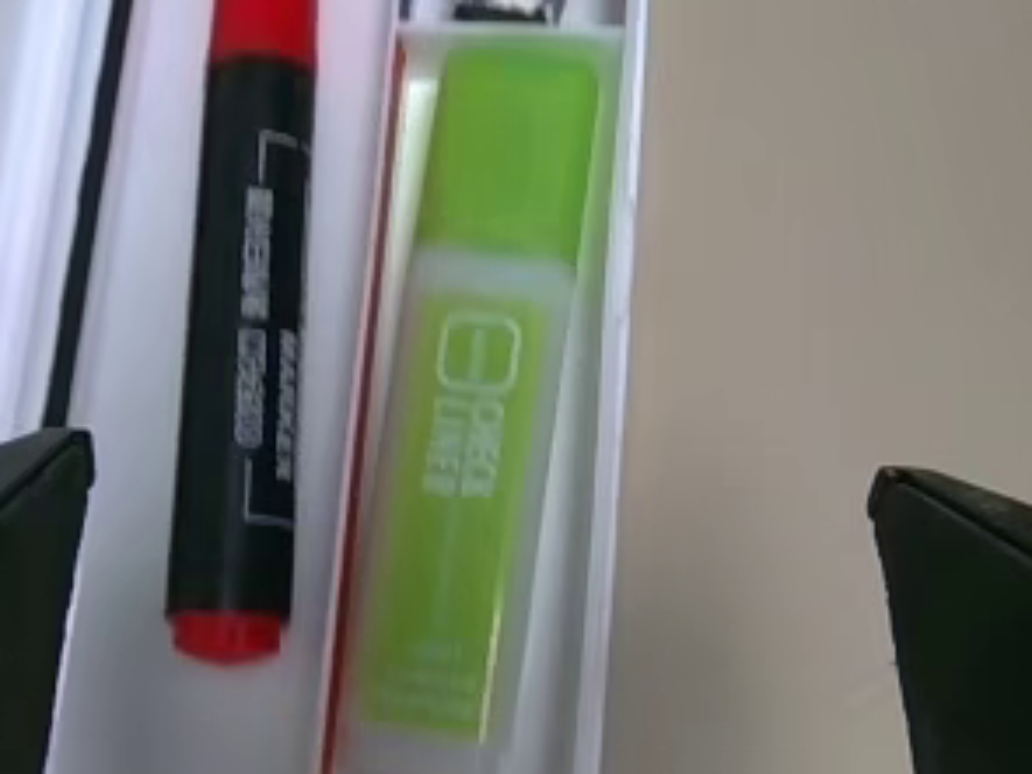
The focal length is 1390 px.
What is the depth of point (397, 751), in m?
0.198
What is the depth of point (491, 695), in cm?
19.3
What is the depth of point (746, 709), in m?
0.198
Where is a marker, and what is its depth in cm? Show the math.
Location: (232, 555)
Opposite edges: (193, 274), (301, 282)
Apparent span = √((301 - 193)² + (282 - 274)²) = 108 px
Physical span ≈ 1.6 cm
Distance = focal length × physical span / apparent span = 1390 × 1.6 / 108 = 20.6 cm
